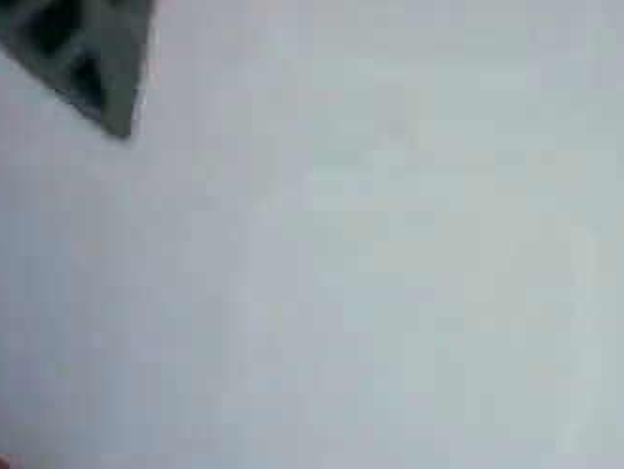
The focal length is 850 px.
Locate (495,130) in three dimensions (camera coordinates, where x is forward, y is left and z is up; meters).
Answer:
(0.283, -0.061, 0.035)

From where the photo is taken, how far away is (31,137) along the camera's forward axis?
0.983 ft

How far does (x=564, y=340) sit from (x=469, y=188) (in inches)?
2.31

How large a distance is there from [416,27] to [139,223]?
0.374 feet

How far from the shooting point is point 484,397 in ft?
0.895

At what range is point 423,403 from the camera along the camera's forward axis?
0.903ft

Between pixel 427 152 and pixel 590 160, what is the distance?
0.054 meters

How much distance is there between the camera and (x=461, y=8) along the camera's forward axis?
28.9cm

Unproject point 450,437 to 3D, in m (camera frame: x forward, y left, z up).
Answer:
(0.273, -0.045, -0.066)

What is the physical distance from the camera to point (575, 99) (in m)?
0.281

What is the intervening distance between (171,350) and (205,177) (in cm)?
5.9

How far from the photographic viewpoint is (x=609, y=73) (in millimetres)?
281

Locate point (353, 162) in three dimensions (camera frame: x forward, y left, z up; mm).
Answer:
(288, -14, 24)

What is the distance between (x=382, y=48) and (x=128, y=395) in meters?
0.144

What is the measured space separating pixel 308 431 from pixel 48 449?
0.087 meters

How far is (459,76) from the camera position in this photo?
287mm

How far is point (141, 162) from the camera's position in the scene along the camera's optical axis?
0.972 feet

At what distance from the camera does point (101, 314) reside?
29.1cm
